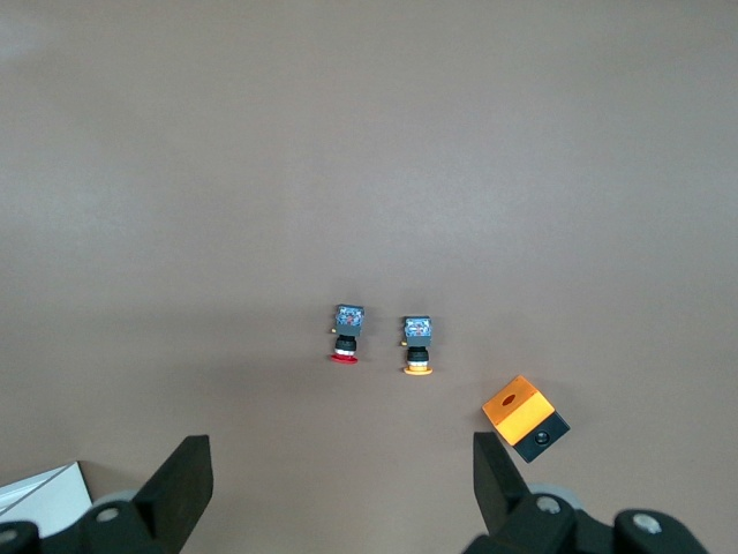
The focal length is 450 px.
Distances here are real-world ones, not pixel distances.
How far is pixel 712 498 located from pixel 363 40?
2.629 ft

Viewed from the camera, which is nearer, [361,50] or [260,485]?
[361,50]

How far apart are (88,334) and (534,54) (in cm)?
72.4

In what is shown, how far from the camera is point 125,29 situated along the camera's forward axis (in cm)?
59.3

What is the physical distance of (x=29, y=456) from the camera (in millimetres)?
637

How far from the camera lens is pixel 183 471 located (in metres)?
0.130

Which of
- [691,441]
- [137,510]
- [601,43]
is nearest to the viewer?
[137,510]

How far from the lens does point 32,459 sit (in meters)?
0.638

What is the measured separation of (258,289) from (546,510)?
553 millimetres

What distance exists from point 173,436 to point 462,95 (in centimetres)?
62.3

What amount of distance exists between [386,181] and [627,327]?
390 mm

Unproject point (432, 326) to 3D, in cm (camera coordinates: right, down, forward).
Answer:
(8.5, 6.5, 61.9)

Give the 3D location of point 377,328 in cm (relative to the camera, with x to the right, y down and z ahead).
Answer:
(0.8, 6.9, 62.0)

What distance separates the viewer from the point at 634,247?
1.991 feet

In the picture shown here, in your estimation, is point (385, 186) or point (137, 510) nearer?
point (137, 510)

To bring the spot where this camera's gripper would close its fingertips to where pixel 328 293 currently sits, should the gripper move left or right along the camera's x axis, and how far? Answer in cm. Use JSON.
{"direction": "left", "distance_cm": 5.0}

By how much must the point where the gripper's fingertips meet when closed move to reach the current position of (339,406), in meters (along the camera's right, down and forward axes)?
(-0.035, 0.121, 0.465)

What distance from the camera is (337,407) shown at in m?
0.629

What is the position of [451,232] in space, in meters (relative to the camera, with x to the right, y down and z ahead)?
(0.108, -0.063, 0.609)

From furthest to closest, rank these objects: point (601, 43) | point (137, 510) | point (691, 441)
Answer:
1. point (691, 441)
2. point (601, 43)
3. point (137, 510)

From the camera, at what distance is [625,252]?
1.993 feet

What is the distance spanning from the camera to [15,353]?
24.71 inches

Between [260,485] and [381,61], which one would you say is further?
[260,485]

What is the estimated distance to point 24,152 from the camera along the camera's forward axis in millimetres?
608

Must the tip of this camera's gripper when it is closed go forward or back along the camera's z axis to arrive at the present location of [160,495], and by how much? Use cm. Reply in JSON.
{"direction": "back", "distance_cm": 4.9}

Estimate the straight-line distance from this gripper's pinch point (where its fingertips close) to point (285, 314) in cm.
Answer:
46.9

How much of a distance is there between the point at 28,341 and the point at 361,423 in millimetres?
486
